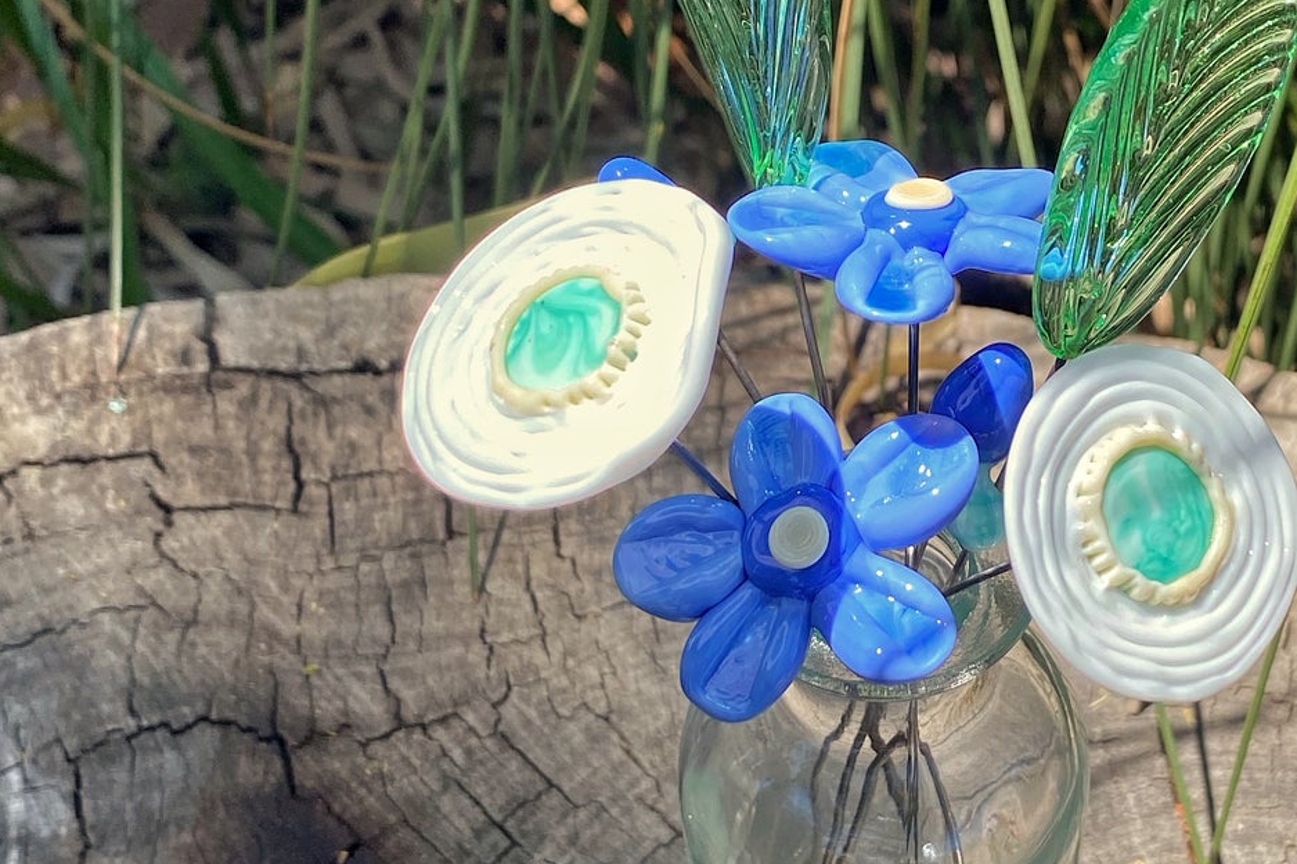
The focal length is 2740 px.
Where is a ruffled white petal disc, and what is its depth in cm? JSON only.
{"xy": [1078, 542], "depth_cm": 29.2}
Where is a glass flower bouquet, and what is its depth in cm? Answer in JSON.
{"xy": [921, 515], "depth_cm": 29.8}
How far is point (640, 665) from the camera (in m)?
0.453
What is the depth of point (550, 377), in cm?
29.5
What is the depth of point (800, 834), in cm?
36.4
